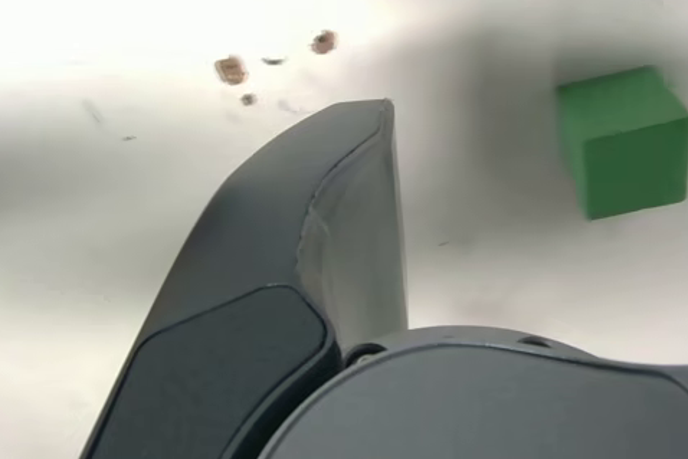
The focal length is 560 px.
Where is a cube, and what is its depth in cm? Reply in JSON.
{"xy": [626, 127], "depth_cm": 20.0}
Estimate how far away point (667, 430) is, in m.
0.052
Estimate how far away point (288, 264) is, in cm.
7.9
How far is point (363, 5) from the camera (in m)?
0.210
